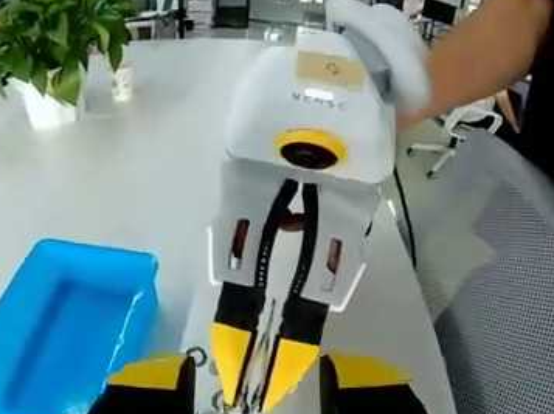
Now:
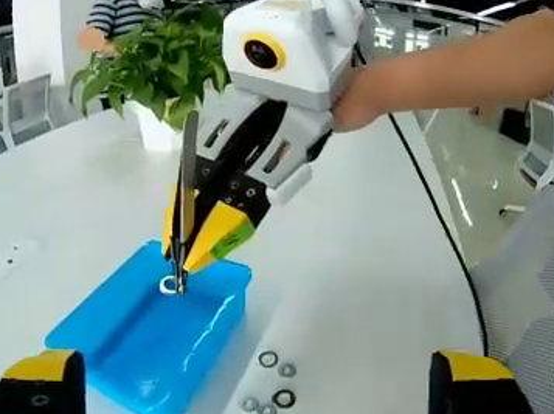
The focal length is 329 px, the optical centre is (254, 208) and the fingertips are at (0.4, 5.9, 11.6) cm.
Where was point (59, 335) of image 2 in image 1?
out of view
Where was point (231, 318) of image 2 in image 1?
[145, 318]
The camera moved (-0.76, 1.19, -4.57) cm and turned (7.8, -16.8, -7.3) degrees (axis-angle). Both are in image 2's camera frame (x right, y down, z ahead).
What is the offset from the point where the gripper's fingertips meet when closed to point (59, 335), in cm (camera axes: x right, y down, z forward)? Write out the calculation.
In image 1: out of view, so can't triangulate
Estimated depth ≈ 22.5 cm
Right of the camera ≈ -16.3 cm
Down from the camera ≈ 10.6 cm
Offset = (right, down, depth) - fingertips = (-16.3, 10.6, 22.5) - (0.4, 5.9, 11.6) = (-16.7, 4.7, 10.9) cm
Between the fingers? no
